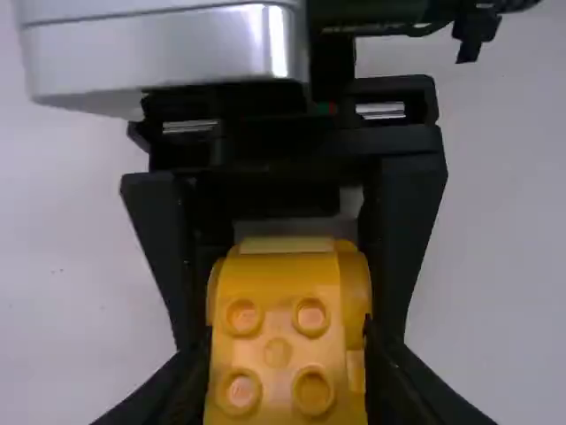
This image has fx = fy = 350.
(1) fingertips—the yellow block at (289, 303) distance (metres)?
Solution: 0.015 metres.
